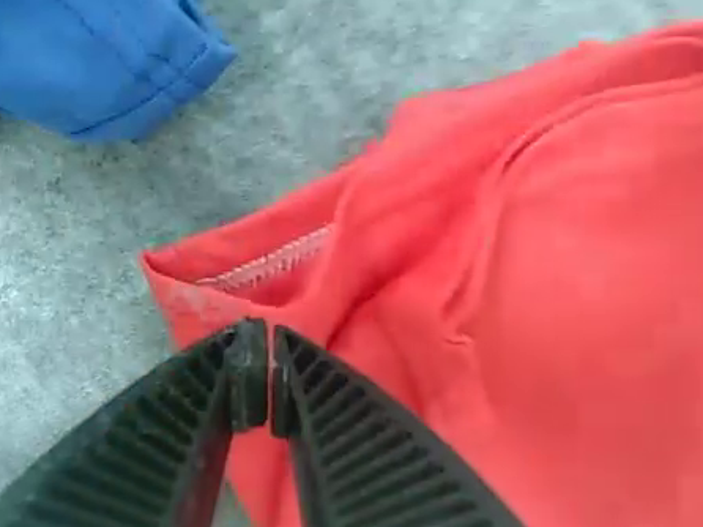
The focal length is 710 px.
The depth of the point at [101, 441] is 4 inches.
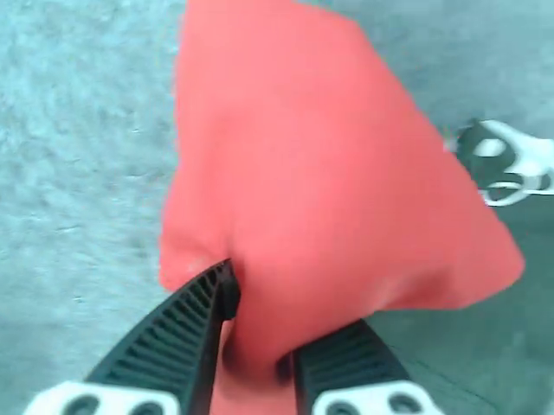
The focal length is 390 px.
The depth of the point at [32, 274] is 10 inches.
